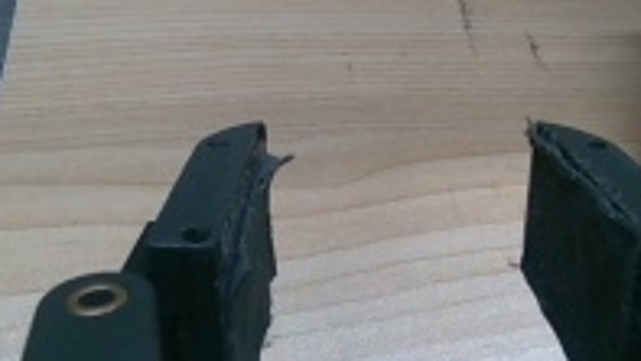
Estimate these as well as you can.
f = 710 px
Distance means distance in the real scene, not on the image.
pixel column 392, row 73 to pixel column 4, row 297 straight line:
5.0 inches
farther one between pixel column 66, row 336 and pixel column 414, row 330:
pixel column 414, row 330
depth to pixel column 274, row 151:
8.0 inches
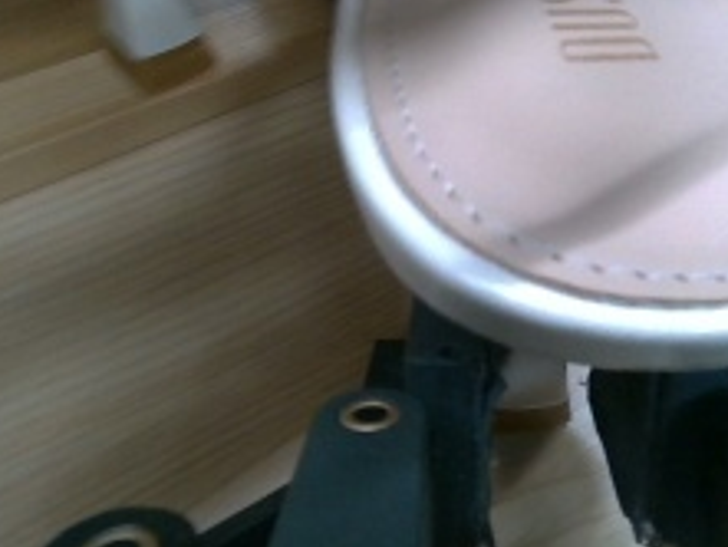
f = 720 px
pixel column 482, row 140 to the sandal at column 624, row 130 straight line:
0.6 inches
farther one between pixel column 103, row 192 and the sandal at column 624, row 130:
pixel column 103, row 192
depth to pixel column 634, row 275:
2.5 inches
